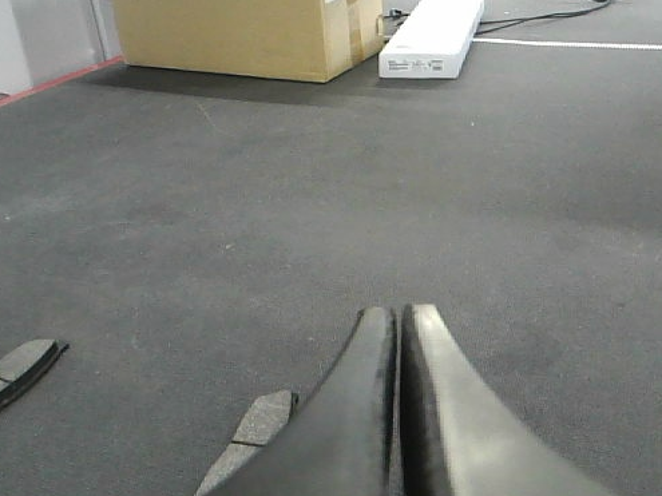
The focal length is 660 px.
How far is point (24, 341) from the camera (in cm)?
54.4
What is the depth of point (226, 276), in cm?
61.4
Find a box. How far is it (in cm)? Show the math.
Position in the image: (217, 3)
Opposite edges: (114, 7), (382, 6)
Size in the image = √((382 - 114)² + (7 - 6)²) = 268 px
Physical size ≈ 50.4 cm
Distance = focal length × physical size / size in the image = 660 × 50.4 / 268 = 124.1 cm
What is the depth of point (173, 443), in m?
0.44
